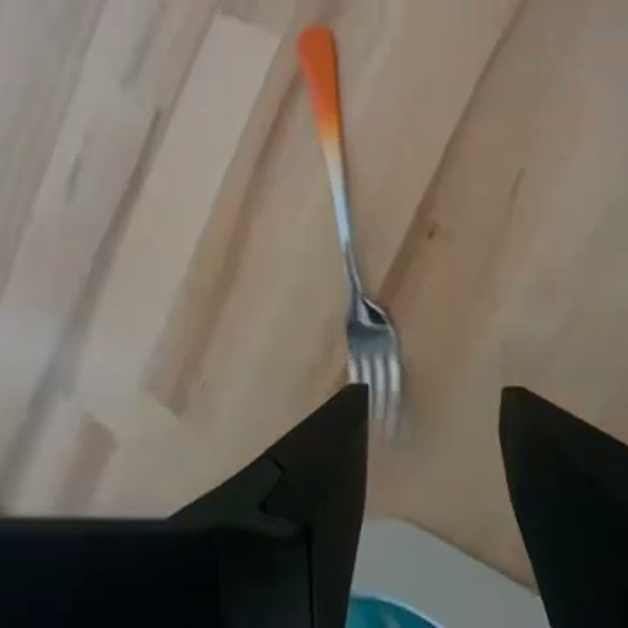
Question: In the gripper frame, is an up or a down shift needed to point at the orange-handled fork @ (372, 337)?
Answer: Down.

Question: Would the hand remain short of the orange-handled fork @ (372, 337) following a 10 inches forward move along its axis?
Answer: No.

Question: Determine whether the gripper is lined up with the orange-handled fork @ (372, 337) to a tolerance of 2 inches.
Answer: Yes.

